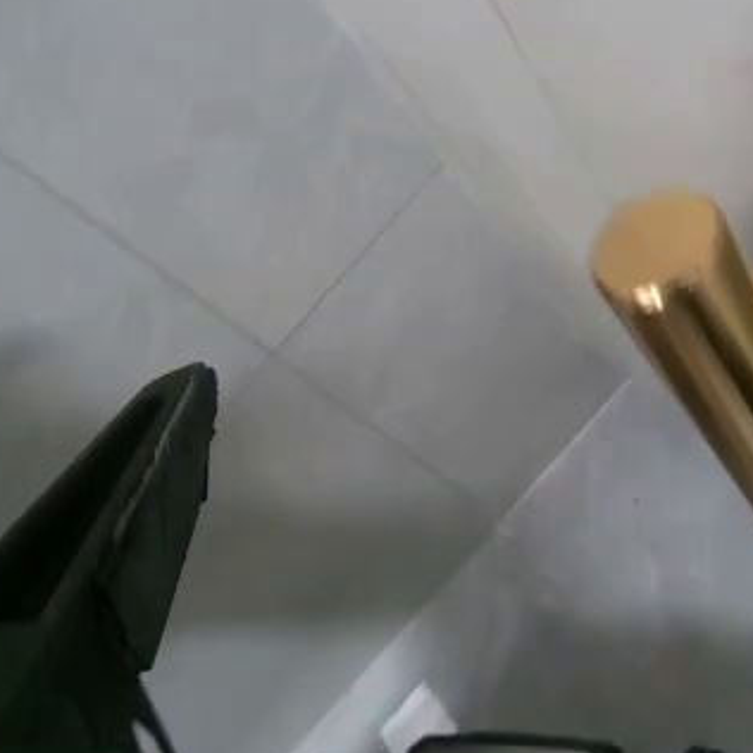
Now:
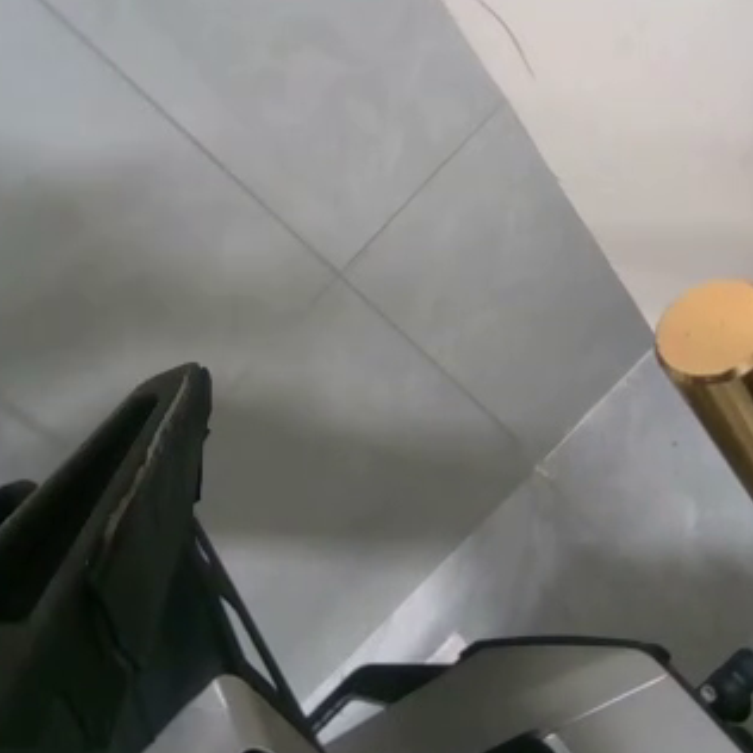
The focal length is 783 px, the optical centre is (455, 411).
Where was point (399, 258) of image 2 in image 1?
[338, 330]
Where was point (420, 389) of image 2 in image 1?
[369, 459]
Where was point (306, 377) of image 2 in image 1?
[248, 456]
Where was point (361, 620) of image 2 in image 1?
[314, 700]
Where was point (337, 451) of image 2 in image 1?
[286, 527]
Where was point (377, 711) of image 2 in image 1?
out of view
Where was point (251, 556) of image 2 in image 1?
[202, 639]
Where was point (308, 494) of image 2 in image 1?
[259, 572]
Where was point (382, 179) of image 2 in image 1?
[315, 253]
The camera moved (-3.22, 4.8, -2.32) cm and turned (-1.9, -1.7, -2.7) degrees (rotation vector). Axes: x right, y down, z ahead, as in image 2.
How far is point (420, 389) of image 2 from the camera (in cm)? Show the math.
In image 1: (369, 459)
Lens distortion: small
Corrected for the turn = (369, 459) rotated by (1.9, 1.7, 2.7) degrees = (391, 429)
Parallax in y = 429 − 389 = 40 px
Pixels from centre = 429 − 411 = 18 px
Depth = (focal length × move down − pixels from centre × move ahead) ÷ parallax = (783 × 4.8 − 18 × (-2.32)) ÷ 40 = (3758.4 − (-41.76)) ÷ 40 = 3800.16 ÷ 40 = 95.0 cm
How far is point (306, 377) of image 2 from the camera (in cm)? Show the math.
In image 1: (248, 456)
Lens distortion: small
Corrected for the turn = (248, 456) rotated by (1.9, 1.7, 2.7) degrees = (272, 421)
Parallax in y = 421 − 377 = 44 px
Pixels from centre = 421 − 411 = 10 px
Depth = (focal length × move down − pixels from centre × move ahead) ÷ parallax = (783 × 4.8 − 10 × (-2.32)) ÷ 44 = (3758.4 − (-23.2)) ÷ 44 = 3781.6 ÷ 44 = 85.9 cm
